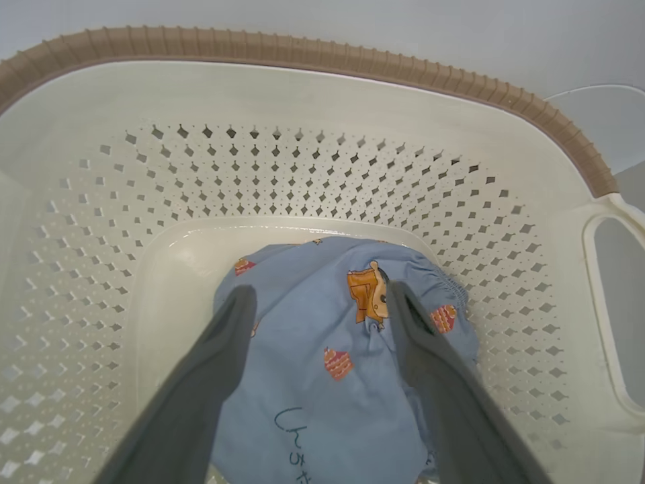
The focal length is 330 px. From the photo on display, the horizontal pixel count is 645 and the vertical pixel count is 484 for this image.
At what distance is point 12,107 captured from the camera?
0.109m

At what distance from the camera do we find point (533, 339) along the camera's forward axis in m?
0.184

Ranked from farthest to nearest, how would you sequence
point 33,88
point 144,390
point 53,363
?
point 144,390
point 53,363
point 33,88

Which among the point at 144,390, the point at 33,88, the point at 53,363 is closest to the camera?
the point at 33,88

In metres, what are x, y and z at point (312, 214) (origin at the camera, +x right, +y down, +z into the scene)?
(-0.007, -0.020, 0.240)

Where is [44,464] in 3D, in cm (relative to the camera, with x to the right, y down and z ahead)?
(-11.9, 9.5, 13.6)

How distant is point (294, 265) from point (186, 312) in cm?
7.7

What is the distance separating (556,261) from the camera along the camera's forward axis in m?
0.172

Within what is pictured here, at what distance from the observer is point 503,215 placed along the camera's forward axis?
7.65 inches

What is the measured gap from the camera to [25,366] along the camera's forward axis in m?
0.135

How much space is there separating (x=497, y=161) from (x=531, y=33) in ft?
0.207

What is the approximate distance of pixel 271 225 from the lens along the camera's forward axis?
24.0cm

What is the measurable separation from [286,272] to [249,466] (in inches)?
4.08

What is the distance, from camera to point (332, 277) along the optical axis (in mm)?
206

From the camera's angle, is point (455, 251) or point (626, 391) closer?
point (626, 391)

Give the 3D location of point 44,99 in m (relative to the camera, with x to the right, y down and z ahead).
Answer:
(-0.100, -0.051, 0.114)

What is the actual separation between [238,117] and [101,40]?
2.33 inches

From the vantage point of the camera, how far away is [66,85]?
0.378 feet

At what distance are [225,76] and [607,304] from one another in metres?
0.208

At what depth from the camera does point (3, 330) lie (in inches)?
4.96

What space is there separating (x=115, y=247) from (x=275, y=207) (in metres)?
0.100

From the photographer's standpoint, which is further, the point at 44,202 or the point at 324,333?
the point at 324,333

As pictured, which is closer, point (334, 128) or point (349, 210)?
point (334, 128)
